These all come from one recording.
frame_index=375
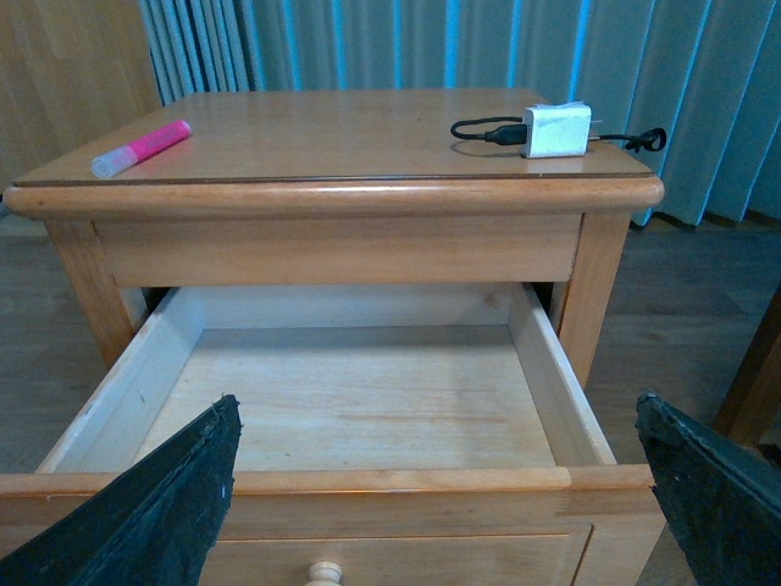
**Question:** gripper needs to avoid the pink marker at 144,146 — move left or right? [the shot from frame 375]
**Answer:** right

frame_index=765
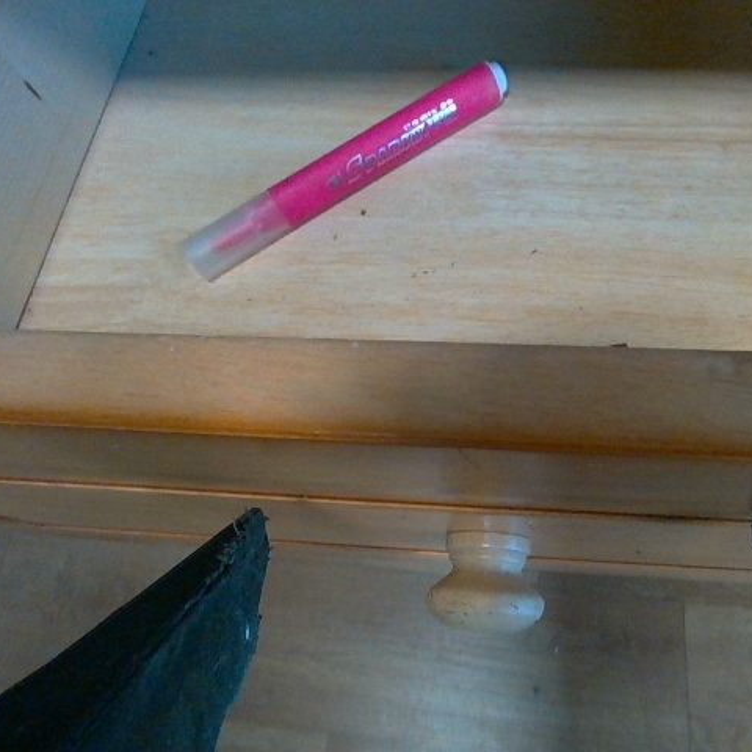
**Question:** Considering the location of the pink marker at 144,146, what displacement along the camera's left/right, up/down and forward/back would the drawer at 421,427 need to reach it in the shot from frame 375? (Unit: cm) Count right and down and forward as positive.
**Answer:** -22.7, -23.2, -2.0

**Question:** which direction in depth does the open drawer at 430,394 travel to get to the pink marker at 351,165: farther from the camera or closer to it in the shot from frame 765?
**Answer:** farther

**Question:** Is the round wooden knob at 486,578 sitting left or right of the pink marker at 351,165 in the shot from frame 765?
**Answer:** right

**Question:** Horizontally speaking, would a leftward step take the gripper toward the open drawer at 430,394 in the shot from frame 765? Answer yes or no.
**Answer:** yes

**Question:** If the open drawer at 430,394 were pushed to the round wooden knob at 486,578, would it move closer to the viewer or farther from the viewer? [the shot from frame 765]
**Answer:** farther

